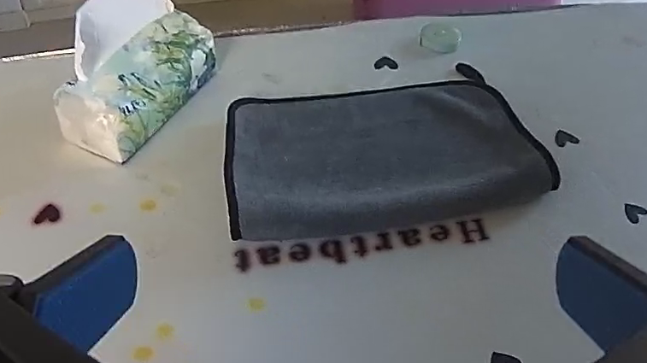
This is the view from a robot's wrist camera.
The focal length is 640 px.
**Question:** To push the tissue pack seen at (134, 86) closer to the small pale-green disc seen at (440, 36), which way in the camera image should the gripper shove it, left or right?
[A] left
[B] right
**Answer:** [B]

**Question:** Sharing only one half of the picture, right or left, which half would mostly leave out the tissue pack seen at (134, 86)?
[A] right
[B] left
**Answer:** [A]

